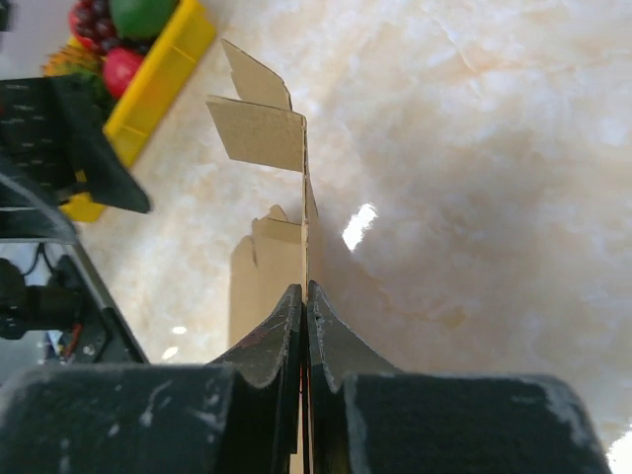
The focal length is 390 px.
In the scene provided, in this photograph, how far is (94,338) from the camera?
52.5 cm

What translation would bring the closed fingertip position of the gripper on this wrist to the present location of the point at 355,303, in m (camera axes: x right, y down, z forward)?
(0.039, 0.035, 0.190)

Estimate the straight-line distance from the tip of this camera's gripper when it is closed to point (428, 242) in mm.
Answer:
191

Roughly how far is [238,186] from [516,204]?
28.6 cm

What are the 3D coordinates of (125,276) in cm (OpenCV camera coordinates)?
(-26.2, 4.9, 53.0)

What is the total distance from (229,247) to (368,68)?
0.773 ft

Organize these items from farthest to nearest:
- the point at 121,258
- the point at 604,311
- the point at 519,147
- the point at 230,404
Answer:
the point at 121,258 → the point at 519,147 → the point at 604,311 → the point at 230,404

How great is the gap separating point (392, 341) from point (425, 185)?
0.132 meters

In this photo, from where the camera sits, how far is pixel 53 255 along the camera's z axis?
0.642m

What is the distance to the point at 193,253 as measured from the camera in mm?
463

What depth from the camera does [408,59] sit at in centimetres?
35.1

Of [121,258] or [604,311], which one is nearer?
[604,311]

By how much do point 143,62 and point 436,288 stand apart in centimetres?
45.5

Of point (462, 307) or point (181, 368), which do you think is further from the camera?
point (462, 307)

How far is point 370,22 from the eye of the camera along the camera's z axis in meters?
0.380

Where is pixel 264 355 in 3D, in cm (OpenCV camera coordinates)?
(-1.1, 2.4, 8.2)

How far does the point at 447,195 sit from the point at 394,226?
0.166 ft

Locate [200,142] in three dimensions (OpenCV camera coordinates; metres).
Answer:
(-0.146, -0.124, 0.491)

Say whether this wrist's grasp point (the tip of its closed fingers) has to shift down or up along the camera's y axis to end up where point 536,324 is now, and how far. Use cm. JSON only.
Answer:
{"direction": "down", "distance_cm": 3.8}

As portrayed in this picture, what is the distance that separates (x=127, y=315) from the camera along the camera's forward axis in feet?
1.680

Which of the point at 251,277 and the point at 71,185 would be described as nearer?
the point at 71,185

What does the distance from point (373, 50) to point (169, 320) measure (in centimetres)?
37.7

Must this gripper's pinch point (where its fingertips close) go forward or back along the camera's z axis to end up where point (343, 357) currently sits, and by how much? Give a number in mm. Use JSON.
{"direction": "back", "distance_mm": 69}

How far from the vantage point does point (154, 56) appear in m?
0.469

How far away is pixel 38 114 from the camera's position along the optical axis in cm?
29.0

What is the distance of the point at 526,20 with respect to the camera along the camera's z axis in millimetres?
300

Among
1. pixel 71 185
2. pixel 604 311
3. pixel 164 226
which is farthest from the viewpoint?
pixel 164 226
